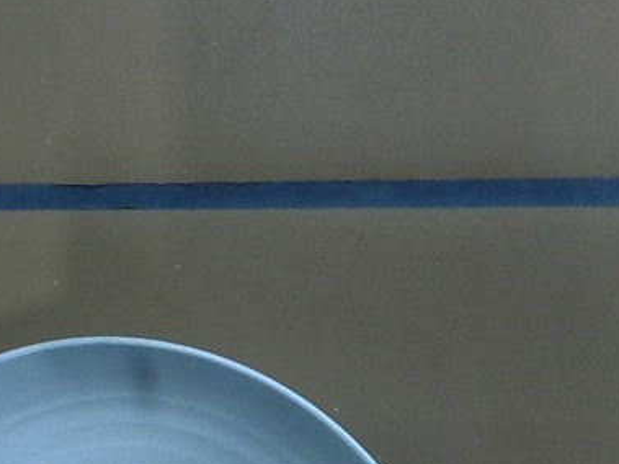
how far away is the surface at (454, 44) from the camera in this shot
Use centimetres.
28.2 cm
What is the depth value of the surface at (549, 93), in centimetres?
28.0 cm
From where this photo was taken, how far away is the surface at (258, 56), in centimetres?
28.2 cm
The surface at (577, 419) — depth, in centimetres?
26.7 cm
Where along the depth axis is the surface at (572, 330), counting from the camera, in centimetres?
27.0 cm
Along the viewing direction, how far away is the surface at (541, 108), in centimetres?
27.9 cm
The surface at (227, 324) — depth, in centimetres?
27.1 cm
What is the direct line distance between the surface at (227, 324) and the surface at (549, 93), in centimetres?
14.0 cm
